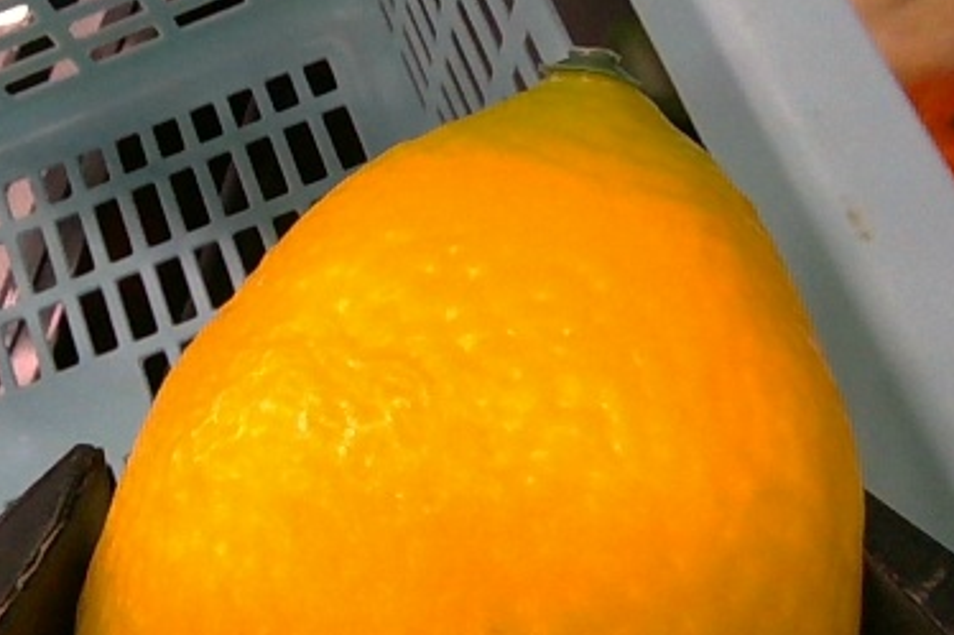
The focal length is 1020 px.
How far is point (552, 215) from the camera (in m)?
0.073
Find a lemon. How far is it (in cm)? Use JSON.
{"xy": [498, 503], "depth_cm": 6.4}
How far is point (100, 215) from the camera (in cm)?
33.7
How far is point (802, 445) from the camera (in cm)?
7.0
